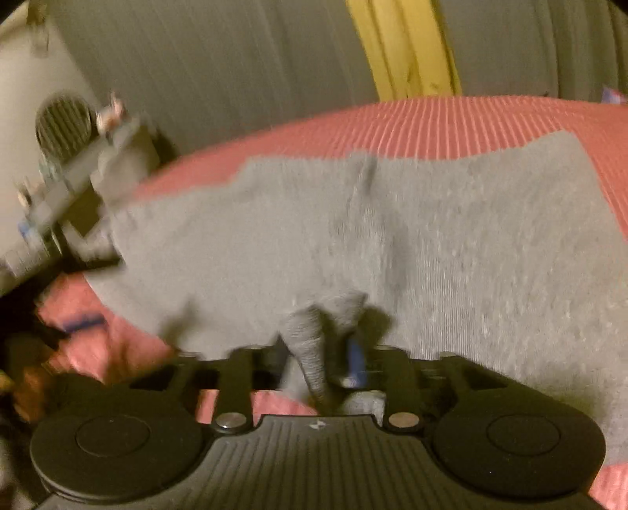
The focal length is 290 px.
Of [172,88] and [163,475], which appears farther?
[172,88]

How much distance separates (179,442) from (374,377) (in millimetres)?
59

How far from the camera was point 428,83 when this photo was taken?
90.9 cm

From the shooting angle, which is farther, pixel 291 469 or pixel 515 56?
pixel 515 56

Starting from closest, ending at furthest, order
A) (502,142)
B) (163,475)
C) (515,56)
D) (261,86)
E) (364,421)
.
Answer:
(163,475) < (364,421) < (502,142) < (515,56) < (261,86)

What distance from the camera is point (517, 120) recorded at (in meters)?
0.28

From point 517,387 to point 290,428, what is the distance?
60mm

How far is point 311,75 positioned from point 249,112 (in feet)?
1.22

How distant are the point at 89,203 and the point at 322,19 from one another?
4.592 ft

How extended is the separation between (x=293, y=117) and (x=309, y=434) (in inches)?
52.01

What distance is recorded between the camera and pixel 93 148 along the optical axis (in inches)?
46.59

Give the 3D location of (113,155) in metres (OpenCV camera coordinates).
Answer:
(-1.005, -0.550, 1.086)

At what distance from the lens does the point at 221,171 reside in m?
0.48

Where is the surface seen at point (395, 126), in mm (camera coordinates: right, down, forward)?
(110, -200, 365)

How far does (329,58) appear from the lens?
90.6 centimetres

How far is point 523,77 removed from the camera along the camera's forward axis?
71.4 cm

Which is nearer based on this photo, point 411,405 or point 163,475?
point 163,475

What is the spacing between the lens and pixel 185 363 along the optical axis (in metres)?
0.08

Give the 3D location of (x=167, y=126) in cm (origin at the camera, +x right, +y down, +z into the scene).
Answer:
(-88.5, -83.6, 139.5)

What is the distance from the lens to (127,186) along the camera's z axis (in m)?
1.23

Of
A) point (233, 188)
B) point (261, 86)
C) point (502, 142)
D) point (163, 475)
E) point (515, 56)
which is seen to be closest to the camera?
point (163, 475)

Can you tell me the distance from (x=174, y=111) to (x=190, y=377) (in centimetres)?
169.8

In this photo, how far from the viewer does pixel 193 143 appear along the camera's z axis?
1.46 meters
